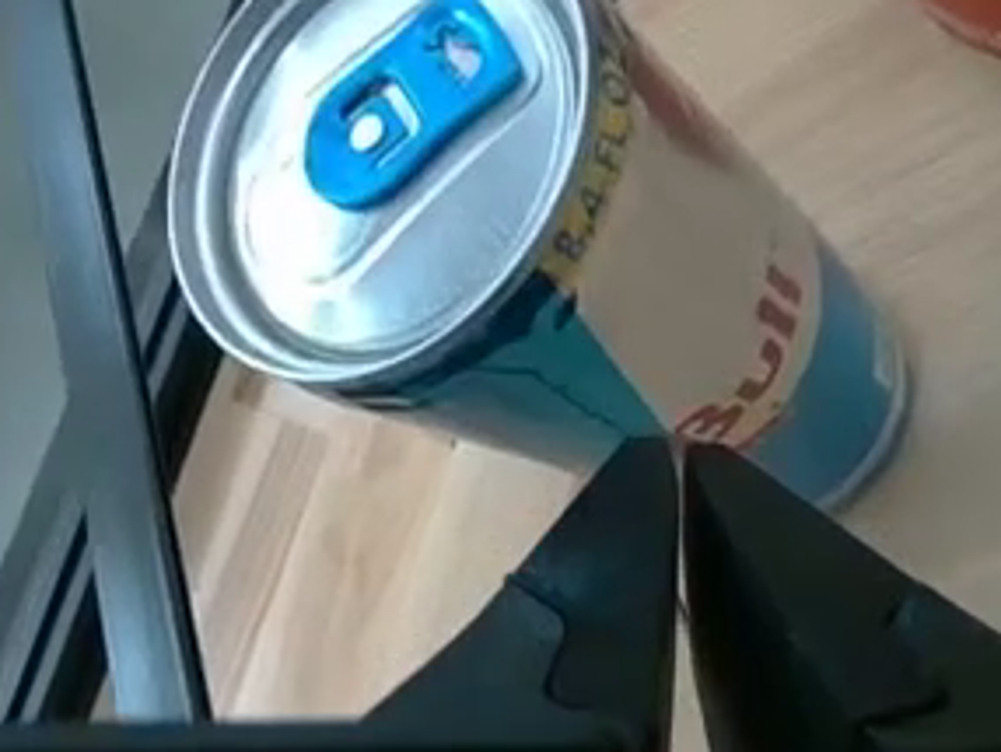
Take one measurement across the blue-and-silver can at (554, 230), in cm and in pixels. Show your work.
Real span ≈ 4.7 cm
Endpoints: (493, 442), (617, 12)
Span in the image = √((617 - 493)² + (442 - 12)²) = 448 px
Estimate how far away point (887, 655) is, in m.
0.06
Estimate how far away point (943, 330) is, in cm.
21.5
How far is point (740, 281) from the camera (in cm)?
13.4
